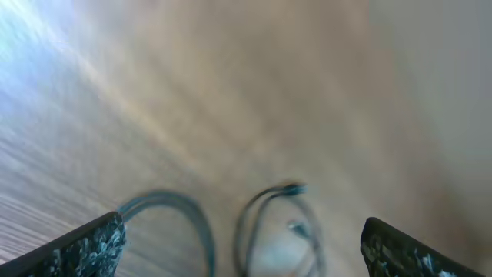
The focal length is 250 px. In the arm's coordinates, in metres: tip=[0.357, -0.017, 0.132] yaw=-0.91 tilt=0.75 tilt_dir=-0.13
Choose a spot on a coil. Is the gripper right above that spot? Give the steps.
Coil: pixel (201, 219)
Going straight down, the gripper lands at: (151, 183)
Error right in the image ≈ 0.048 m
Error up in the image ≈ -0.039 m
Image right, in the arm's axes = (cos(yaw), sin(yaw)) = (cos(-0.91), sin(-0.91)) = (0.614, -0.790)
Image up, in the arm's axes = (-sin(yaw), cos(yaw)) = (0.790, 0.614)
Move = error right · image right + error up · image up = 0.048 · (0.614, -0.790) + (-0.039) · (0.790, 0.614) = (-0.001, -0.062) m
New position = tip + move = (0.357, -0.017) + (-0.001, -0.062) = (0.356, -0.079) m
Distance to move = √((-0.001)² + (-0.062)²) = 0.062 m
Lined up (within 0.02 m)? 0.062 ≥ 0.02, so no
